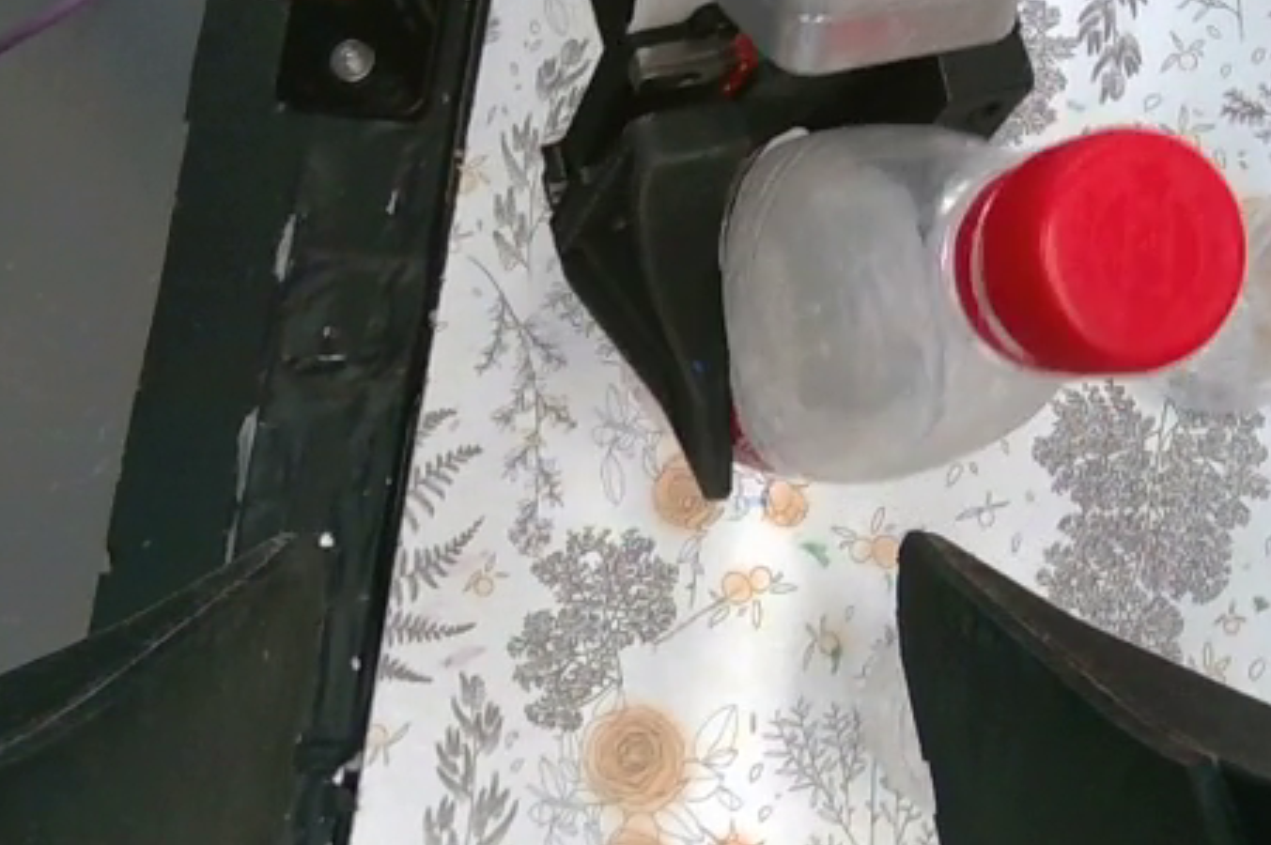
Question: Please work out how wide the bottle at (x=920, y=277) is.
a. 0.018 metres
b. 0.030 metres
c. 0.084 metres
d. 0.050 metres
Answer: d

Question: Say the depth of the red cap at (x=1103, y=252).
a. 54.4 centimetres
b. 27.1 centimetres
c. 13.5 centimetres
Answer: c

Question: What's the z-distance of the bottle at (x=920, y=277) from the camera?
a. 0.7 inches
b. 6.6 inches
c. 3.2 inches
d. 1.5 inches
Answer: b

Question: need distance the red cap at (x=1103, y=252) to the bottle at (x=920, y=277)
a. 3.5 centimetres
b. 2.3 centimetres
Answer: a

